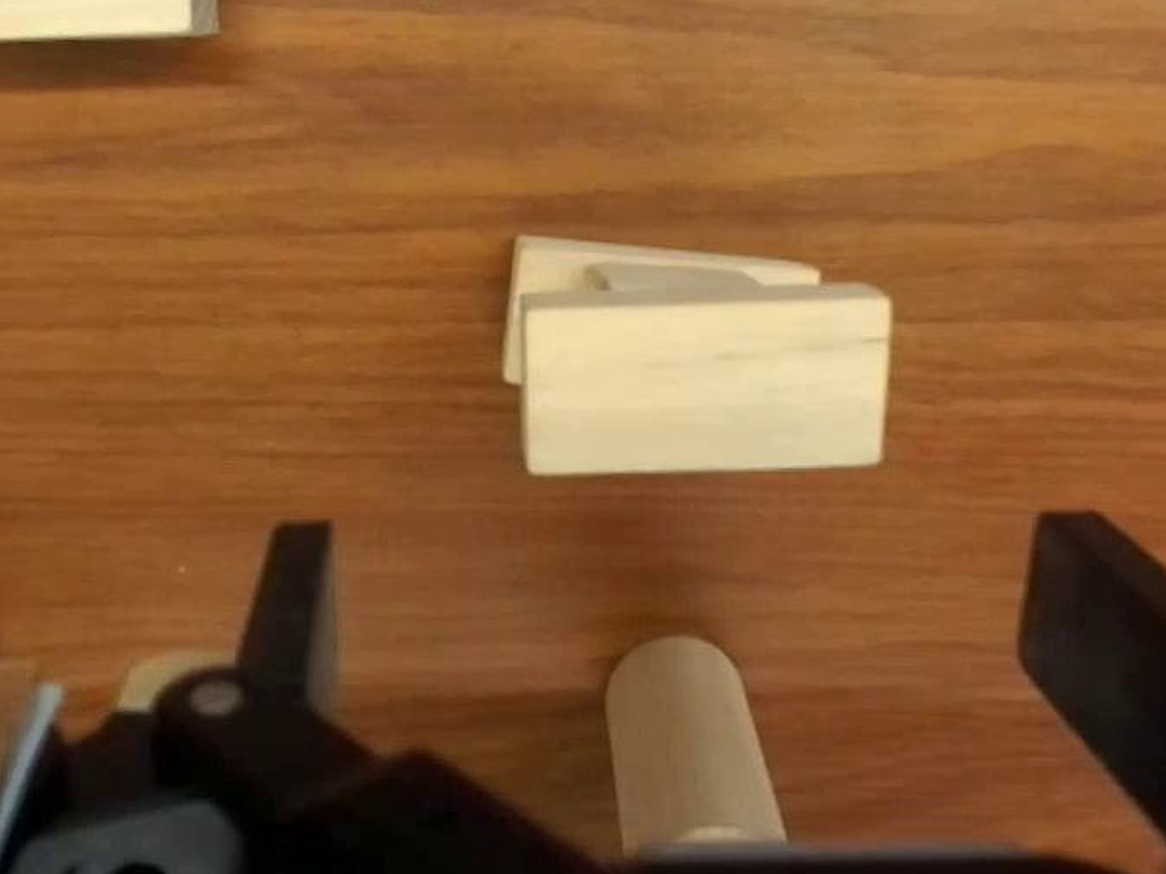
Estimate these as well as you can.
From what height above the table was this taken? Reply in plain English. The camera is at 266mm.
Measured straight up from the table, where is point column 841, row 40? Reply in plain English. It's 0mm up.
